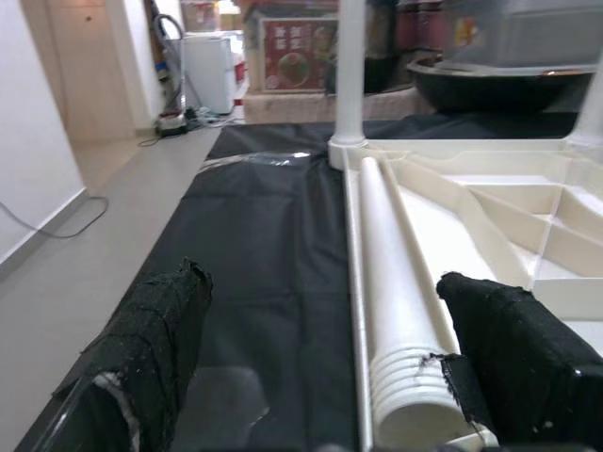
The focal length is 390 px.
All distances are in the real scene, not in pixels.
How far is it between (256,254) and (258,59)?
882 millimetres

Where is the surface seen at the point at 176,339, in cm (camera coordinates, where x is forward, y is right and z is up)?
(7.9, -2.7, -2.3)

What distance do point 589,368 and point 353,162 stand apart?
486 millimetres

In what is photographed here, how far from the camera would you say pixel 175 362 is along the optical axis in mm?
79

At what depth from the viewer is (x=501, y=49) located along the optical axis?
72.2cm

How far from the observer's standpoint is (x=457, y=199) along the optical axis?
402mm

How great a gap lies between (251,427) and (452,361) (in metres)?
0.16

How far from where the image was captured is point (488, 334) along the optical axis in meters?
0.08

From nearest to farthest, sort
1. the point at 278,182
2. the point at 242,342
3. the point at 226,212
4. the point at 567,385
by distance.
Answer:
the point at 567,385 < the point at 242,342 < the point at 226,212 < the point at 278,182

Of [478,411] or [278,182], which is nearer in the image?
[478,411]

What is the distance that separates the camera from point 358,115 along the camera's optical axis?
54.0cm

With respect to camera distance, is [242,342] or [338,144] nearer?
[242,342]

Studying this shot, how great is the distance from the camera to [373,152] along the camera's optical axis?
1.733 ft

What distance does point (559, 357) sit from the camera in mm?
64

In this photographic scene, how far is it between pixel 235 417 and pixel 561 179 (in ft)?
1.47

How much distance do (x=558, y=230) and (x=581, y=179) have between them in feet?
0.58

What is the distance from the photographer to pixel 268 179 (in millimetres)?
526

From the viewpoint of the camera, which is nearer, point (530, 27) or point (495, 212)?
point (495, 212)

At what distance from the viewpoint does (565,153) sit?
19.63 inches

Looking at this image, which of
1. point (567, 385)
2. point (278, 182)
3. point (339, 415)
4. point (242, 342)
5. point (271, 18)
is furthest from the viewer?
point (271, 18)

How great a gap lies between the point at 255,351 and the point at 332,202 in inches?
9.32

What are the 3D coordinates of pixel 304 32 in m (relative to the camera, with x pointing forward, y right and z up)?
(1.038, 0.000, 0.527)

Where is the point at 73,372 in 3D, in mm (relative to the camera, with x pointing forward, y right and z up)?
(60, -36, -23)
